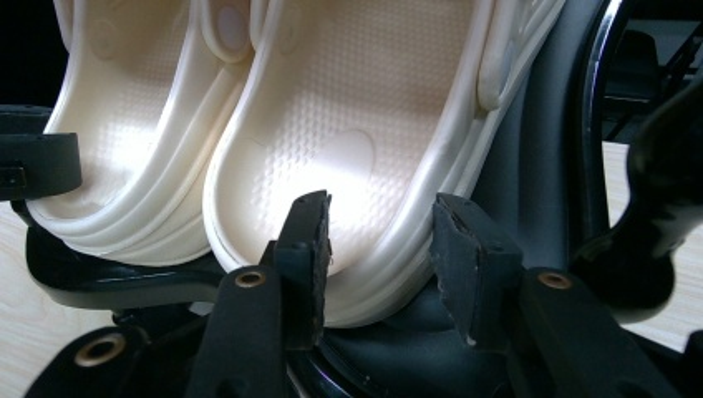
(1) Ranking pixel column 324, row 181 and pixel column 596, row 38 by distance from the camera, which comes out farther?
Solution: pixel column 596, row 38
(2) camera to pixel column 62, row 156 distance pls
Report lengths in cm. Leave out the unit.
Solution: 13.9
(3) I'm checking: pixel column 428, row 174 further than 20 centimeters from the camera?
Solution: No.
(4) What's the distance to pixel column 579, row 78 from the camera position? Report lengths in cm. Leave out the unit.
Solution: 15.9
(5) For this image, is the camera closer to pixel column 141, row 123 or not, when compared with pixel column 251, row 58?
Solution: No.
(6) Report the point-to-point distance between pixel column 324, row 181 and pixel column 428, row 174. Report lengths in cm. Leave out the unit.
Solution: 4.8
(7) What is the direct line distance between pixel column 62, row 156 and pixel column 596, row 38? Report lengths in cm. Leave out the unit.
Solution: 23.1
